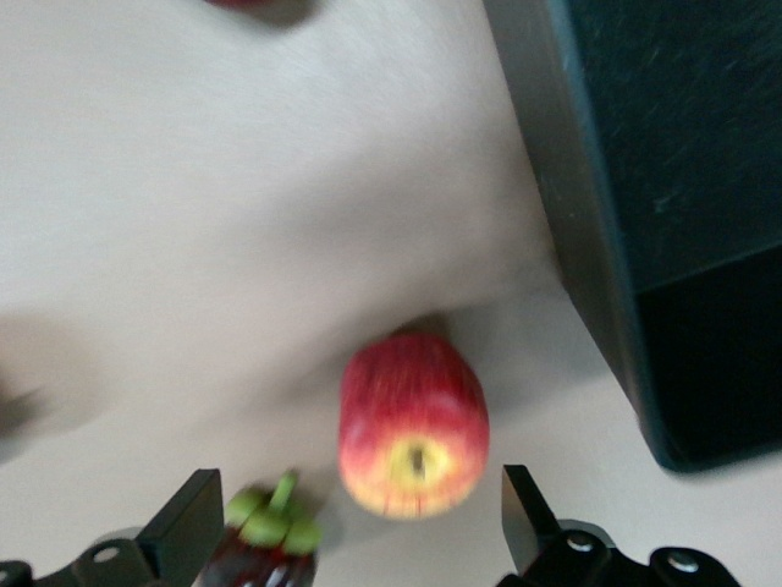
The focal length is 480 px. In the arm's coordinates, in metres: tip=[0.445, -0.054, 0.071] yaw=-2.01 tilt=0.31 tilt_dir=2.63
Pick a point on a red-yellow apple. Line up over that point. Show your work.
Red-yellow apple: pixel (413, 426)
Spot straight below the gripper: (368, 442)
Gap right in the image: about 0.017 m
Gap up in the image: about 0.006 m
Image right, in the arm's axes = (cos(yaw), sin(yaw)) = (cos(-2.01), sin(-2.01)) = (-0.425, -0.905)
Image up, in the arm's axes = (-sin(yaw), cos(yaw)) = (0.905, -0.425)
Move = gap right * image right + gap up * image up = 0.017 * (-0.425, -0.905) + 0.006 * (0.905, -0.425) = (-0.002, -0.018) m
Goal = tip + move = (0.445, -0.054) + (-0.002, -0.018) = (0.443, -0.072) m
Distance to move = sqrt((-0.002)^2 + (-0.018)^2) = 0.018 m
Lined up before moving (within 0.02 m)? 0.018 < 0.02, so yes
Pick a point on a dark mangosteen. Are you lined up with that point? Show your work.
Dark mangosteen: pixel (259, 547)
Spot straight below the gripper: (368, 442)
Gap right in the image: about -0.061 m
Gap up in the image: about -0.087 m
Image right, in the arm's axes = (cos(yaw), sin(yaw)) = (cos(-2.01), sin(-2.01)) = (-0.425, -0.905)
Image up, in the arm's axes = (-sin(yaw), cos(yaw)) = (0.905, -0.425)
Move = gap right * image right + gap up * image up = -0.061 * (-0.425, -0.905) + (-0.087) * (0.905, -0.425) = (-0.053, 0.092) m
Goal = tip + move = (0.445, -0.054) + (-0.053, 0.092) = (0.392, 0.038) m
Distance to move = sqrt((-0.053)^2 + 0.092^2) = 0.106 m
Lined up (within 0.02 m)? 0.106 >= 0.02, so no
